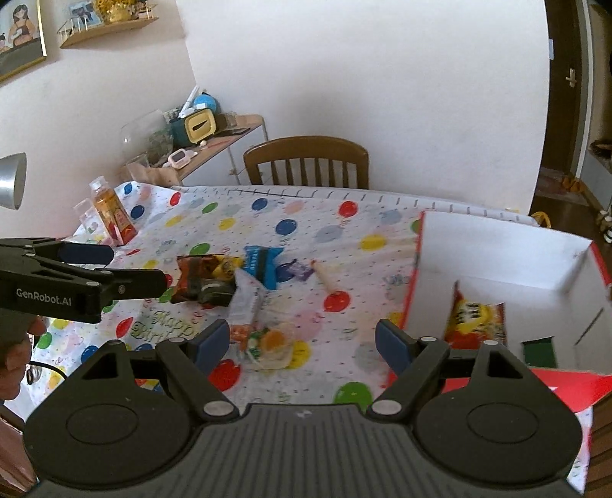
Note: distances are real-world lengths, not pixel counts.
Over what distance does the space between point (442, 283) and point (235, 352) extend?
0.301m

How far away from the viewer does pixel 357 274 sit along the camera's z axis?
42.4 centimetres

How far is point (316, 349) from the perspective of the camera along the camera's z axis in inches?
13.28

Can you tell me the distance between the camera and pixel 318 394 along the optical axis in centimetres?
29.1

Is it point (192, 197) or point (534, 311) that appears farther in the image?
point (192, 197)

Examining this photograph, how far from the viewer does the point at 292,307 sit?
39.5 cm

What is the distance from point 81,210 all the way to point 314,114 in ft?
3.189

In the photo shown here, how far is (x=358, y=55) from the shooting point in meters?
0.895

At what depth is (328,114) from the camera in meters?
1.111

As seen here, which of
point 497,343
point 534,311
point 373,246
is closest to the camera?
point 497,343

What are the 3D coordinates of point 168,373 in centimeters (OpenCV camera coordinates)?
(-3.8, 3.4, 7.1)

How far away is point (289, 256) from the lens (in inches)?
18.98

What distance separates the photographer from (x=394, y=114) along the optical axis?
1.009 m

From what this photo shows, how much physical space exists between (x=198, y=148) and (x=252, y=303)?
3.009 ft

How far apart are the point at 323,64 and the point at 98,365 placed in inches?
47.88

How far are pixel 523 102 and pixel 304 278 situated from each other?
1.086 metres

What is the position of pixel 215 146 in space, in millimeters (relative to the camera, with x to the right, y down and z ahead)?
(-337, -421, 1017)

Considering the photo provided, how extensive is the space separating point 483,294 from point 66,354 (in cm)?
70.4

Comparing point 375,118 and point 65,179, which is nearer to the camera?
point 65,179

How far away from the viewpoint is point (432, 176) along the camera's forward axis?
1115mm

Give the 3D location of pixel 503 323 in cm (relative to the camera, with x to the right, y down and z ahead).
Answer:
(23.2, 7.8, 26.5)

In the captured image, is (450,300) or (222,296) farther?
(222,296)

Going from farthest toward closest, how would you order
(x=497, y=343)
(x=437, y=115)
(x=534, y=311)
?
(x=437, y=115) > (x=534, y=311) > (x=497, y=343)
